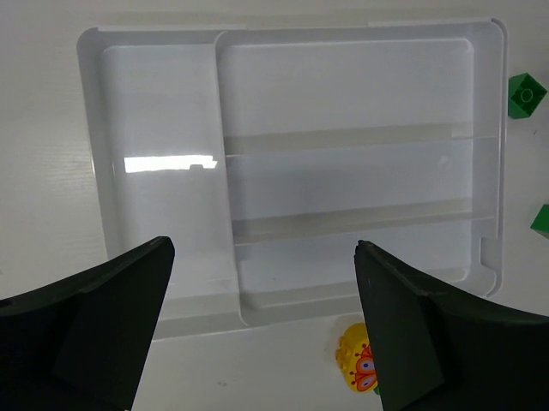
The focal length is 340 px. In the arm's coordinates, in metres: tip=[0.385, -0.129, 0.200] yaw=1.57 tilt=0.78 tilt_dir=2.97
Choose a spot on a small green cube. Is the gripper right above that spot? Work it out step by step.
Small green cube: pixel (540, 226)
Going straight down, the gripper lands at: (239, 204)
Gap right in the picture: about 0.338 m
Gap up in the picture: about -0.028 m
Picture right, in the arm's axes = (cos(yaw), sin(yaw)) = (cos(1.57), sin(1.57)) = (0.001, 1.000)
Picture up, in the arm's axes = (-sin(yaw), cos(yaw)) = (-1.000, 0.001)
Move = gap right * picture right + gap up * picture up = 0.338 * (0.001, 1.000) + (-0.028) * (-1.000, 0.001) = (0.028, 0.338) m
New position = tip + move = (0.385, -0.129) + (0.028, 0.338) = (0.413, 0.209) m
Distance to move = sqrt(0.028^2 + 0.338^2) = 0.339 m
Lined up (within 0.02 m)? 0.339 >= 0.02, so no
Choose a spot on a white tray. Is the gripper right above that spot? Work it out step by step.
White tray: pixel (341, 136)
Going straight down, the gripper lands at: (239, 204)
Gap right in the picture: about 0.102 m
Gap up in the picture: about 0.067 m
Picture right, in the arm's axes = (cos(yaw), sin(yaw)) = (cos(1.57), sin(1.57)) = (0.001, 1.000)
Picture up, in the arm's axes = (-sin(yaw), cos(yaw)) = (-1.000, 0.001)
Move = gap right * picture right + gap up * picture up = 0.102 * (0.001, 1.000) + 0.067 * (-1.000, 0.001) = (-0.067, 0.102) m
New position = tip + move = (0.385, -0.129) + (-0.067, 0.102) = (0.318, -0.027) m
Distance to move = sqrt((-0.067)^2 + 0.102^2) = 0.122 m
Lined up (within 0.02 m)? 0.122 >= 0.02, so no
